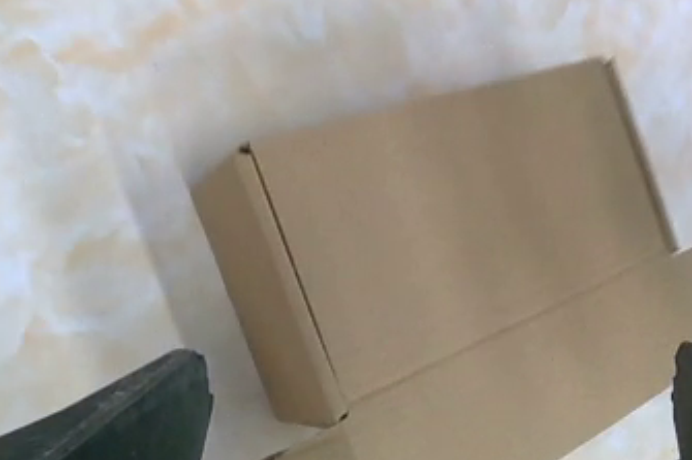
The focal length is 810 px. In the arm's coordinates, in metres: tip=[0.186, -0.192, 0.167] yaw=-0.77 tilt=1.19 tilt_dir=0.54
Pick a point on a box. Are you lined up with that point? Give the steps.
Box: pixel (455, 277)
Where the gripper would land if it went straight down: (188, 410)
Offset right in the image ≈ 0.076 m
Offset up in the image ≈ 0.046 m
Image right, in the arm's axes = (cos(yaw), sin(yaw)) = (cos(-0.77), sin(-0.77)) = (0.718, -0.696)
Image up, in the arm's axes = (-sin(yaw), cos(yaw)) = (0.696, 0.718)
Move = offset right · image right + offset up · image up = 0.076 · (0.718, -0.696) + 0.046 · (0.696, 0.718) = (0.087, -0.020) m
Goal = tip + move = (0.186, -0.192) + (0.087, -0.020) = (0.273, -0.212) m
Length of the move = √(0.087² + (-0.020)²) = 0.089 m
Lined up (within 0.02 m)? 0.089 ≥ 0.02, so no
